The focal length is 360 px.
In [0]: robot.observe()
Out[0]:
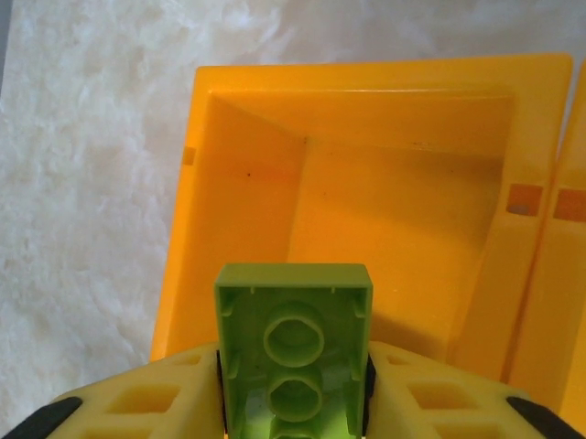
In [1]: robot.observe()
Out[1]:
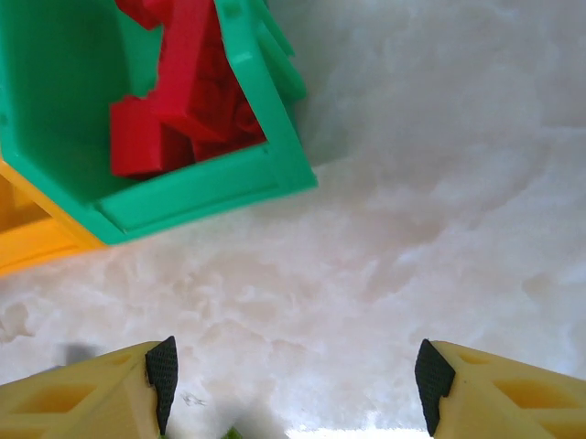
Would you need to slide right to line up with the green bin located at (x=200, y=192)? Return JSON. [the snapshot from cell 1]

{"estimate": false}

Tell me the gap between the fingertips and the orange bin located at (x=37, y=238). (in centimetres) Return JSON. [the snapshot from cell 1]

{"estimate_cm": 18}

